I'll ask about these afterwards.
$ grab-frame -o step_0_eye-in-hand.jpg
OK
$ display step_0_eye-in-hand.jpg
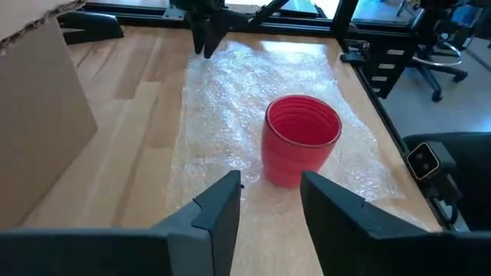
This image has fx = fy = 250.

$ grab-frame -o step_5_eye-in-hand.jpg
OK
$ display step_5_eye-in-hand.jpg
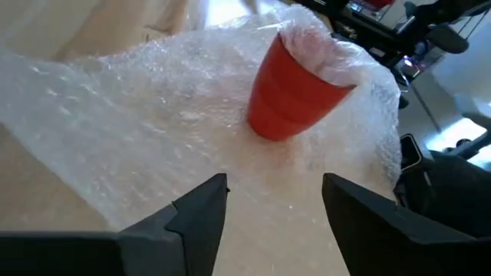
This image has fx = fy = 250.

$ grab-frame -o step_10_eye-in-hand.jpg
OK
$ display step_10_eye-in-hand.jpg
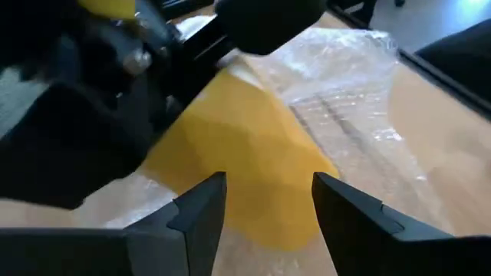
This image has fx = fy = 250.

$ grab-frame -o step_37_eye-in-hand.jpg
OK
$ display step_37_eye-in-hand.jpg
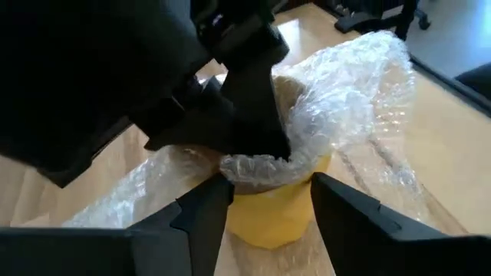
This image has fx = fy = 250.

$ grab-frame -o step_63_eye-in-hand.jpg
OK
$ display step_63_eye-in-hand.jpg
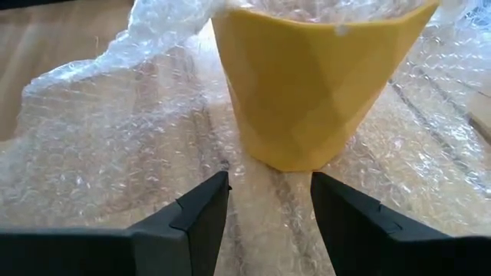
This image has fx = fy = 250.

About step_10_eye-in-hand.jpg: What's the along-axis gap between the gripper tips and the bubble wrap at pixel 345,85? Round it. About 7 inches.
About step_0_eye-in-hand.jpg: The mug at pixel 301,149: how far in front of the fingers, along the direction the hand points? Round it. About 6 inches.
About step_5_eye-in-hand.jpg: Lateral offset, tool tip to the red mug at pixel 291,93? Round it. 1 inch right.
